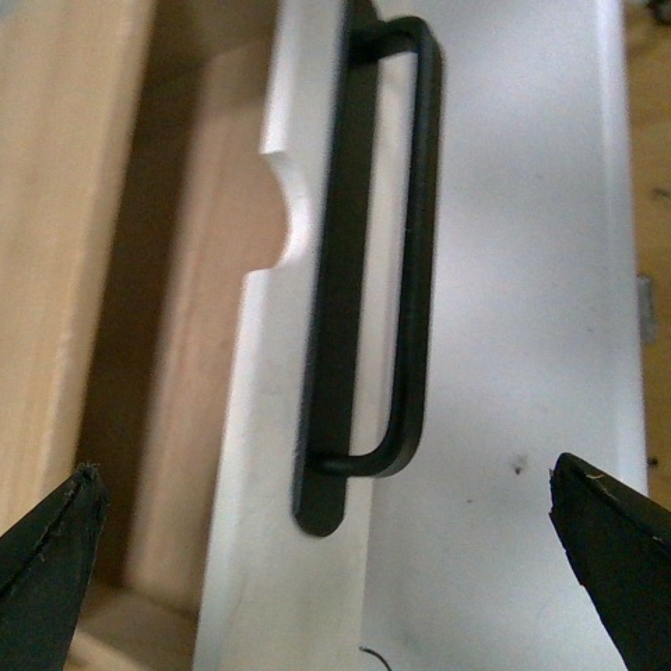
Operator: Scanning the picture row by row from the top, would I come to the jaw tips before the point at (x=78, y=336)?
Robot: No.
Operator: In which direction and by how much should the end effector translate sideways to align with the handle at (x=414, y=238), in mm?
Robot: The TCP must translate sideways to align with the handle at (x=414, y=238), by 41 millimetres right.
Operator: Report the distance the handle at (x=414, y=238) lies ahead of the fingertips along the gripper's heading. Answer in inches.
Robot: In the pointing direction, the distance still to close between the jaws and the handle at (x=414, y=238) is 3.7 inches.
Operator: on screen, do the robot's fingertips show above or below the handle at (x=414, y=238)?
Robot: In the frame, the robot's fingertips are below the handle at (x=414, y=238).
